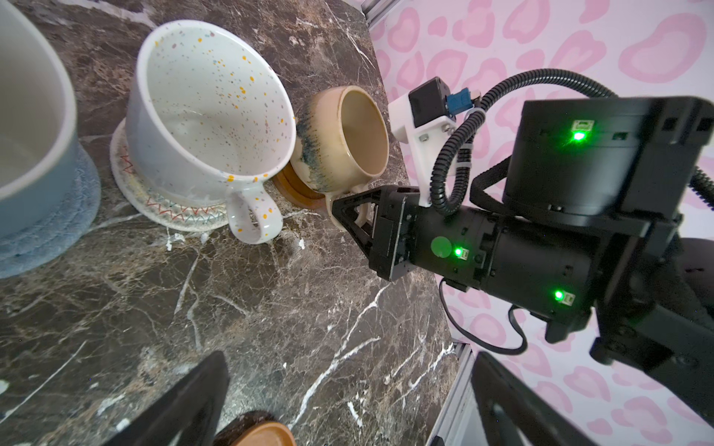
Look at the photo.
**What depth would a depth sensor at the camera report for the speckled white cup at pixel (208, 104)?**
0.21 metres

**How much depth separates the cream woven coaster at pixel (174, 210) from the brown wooden coaster at pixel (298, 188)?**
0.08 metres

**Seen from the camera, which is farther off, the grey-blue woven coaster at pixel (50, 235) or the spot at (210, 414)?**
The grey-blue woven coaster at pixel (50, 235)

**From the camera, how far is the spot at (102, 226)?**
0.17 metres

**How far does the camera sit from the spot at (382, 200)?**
0.20 metres

**What's the distance between the brown wooden coaster at pixel (298, 188) and the grey-blue woven coaster at pixel (50, 235)?**
0.18 metres

**Where along the depth axis is the spot at (608, 76), counting from the camera?**
0.36 metres

**Work out how far the spot at (318, 305) is from the camera's viewpoint.**
0.30 metres

